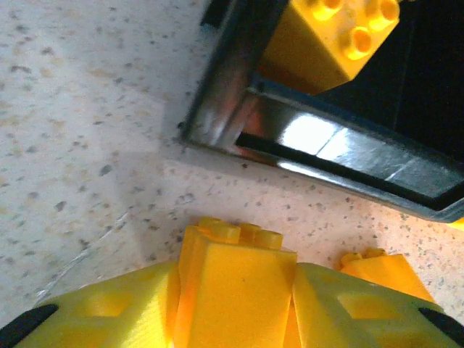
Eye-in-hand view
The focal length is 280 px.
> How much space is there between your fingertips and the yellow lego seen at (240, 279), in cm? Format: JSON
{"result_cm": 1.0}
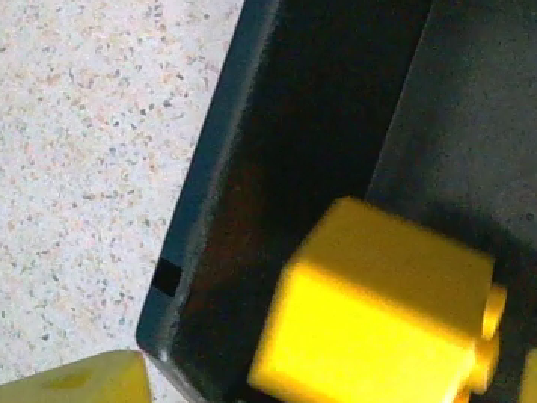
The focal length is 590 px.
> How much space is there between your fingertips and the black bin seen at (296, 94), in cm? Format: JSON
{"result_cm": 6.4}
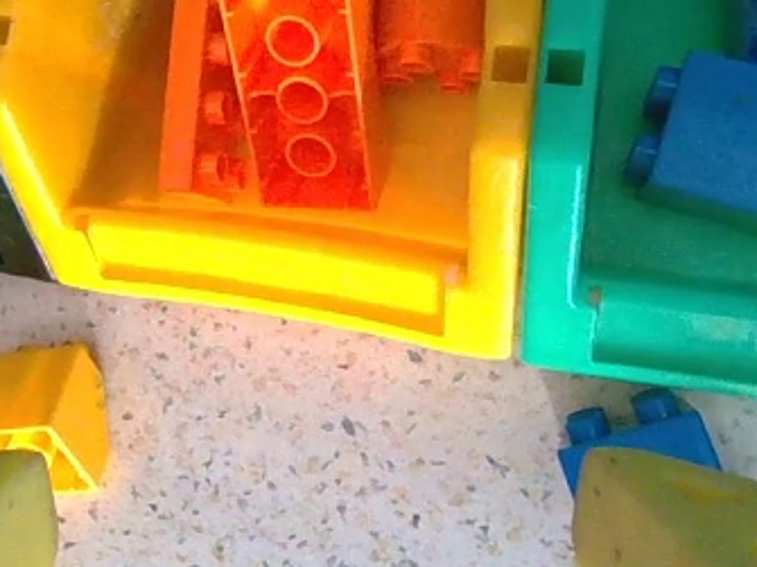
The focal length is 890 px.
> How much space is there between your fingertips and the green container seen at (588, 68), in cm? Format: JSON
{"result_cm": 9.7}
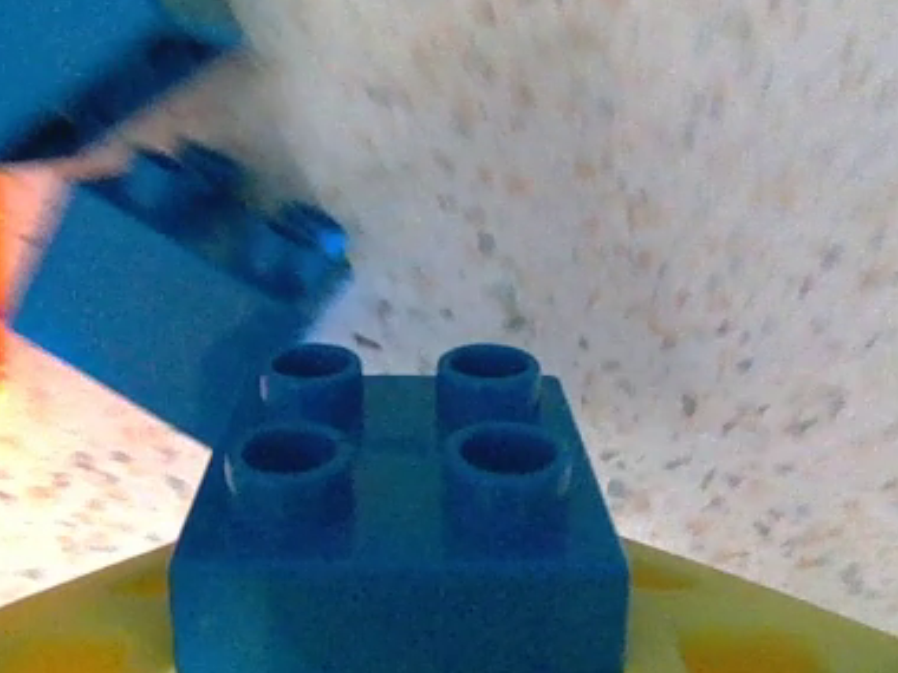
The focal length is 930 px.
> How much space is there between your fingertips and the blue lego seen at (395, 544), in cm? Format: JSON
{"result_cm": 3.0}
